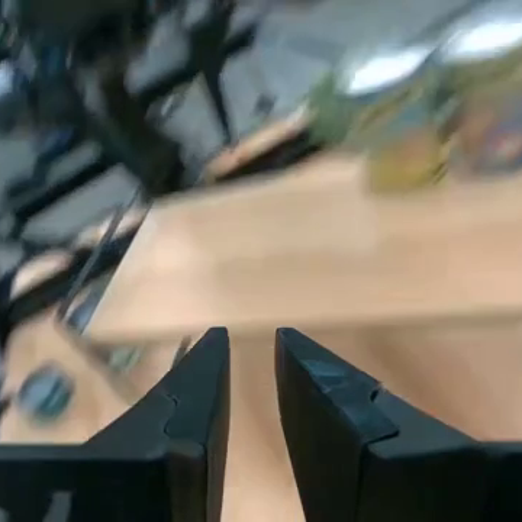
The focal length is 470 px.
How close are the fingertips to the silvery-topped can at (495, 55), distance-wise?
about 287 millimeters

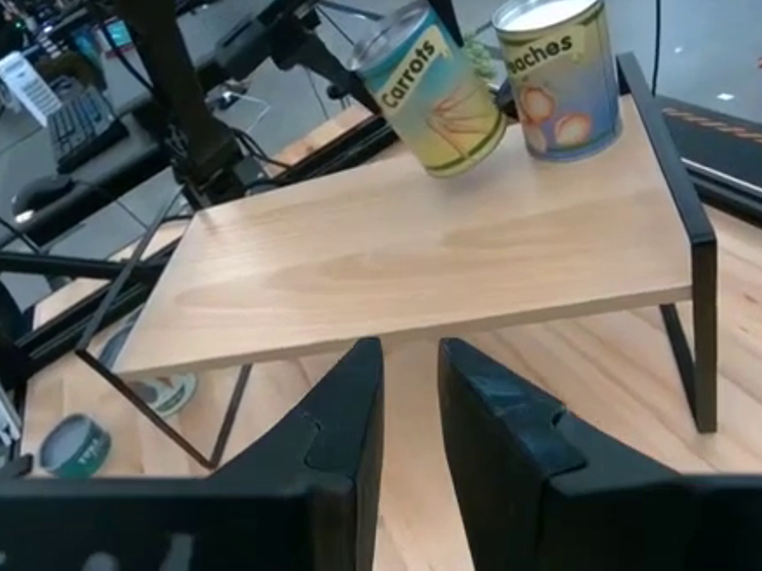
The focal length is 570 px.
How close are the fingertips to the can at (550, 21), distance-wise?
about 287 millimeters

